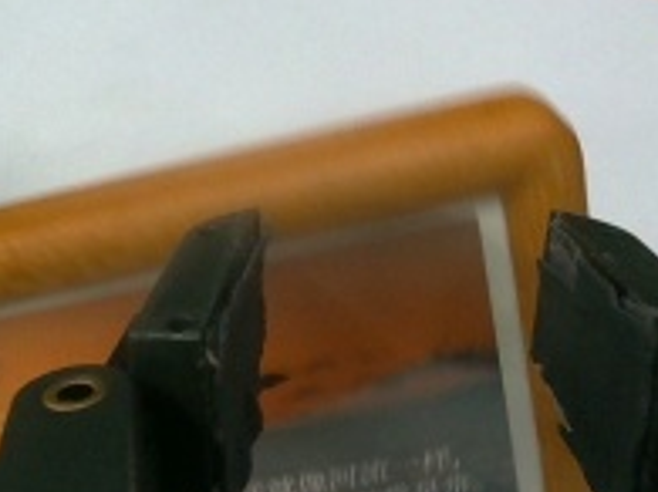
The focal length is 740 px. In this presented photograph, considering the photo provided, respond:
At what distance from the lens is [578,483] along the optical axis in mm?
162

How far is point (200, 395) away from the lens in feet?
0.237

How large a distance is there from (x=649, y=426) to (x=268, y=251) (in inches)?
2.89

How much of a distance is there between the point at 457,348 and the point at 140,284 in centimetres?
6.2

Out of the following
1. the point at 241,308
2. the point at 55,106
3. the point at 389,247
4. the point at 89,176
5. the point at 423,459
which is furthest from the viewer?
the point at 55,106

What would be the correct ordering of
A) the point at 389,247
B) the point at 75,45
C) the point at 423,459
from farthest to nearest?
the point at 75,45 → the point at 423,459 → the point at 389,247

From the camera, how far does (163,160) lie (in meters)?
0.319

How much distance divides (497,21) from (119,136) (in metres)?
0.192

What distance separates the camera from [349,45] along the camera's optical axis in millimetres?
361

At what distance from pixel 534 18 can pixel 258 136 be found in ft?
0.506

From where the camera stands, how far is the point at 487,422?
0.155 meters

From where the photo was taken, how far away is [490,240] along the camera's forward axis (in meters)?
0.131

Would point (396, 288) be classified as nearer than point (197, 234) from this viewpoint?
No

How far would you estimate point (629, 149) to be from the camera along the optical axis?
0.304m

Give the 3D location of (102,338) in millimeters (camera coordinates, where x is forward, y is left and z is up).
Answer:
(142, 44, -18)

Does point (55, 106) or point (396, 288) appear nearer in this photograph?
point (396, 288)

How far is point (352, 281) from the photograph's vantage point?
13.5 centimetres

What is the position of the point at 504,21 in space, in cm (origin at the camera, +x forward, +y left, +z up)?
(36.4, -8.8, 11.2)

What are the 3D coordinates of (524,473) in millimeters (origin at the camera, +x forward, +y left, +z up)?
(161, -43, -50)

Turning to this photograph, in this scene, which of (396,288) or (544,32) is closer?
(396,288)

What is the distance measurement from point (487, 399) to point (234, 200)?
68 millimetres

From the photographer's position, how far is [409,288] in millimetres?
137

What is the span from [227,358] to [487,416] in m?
0.092
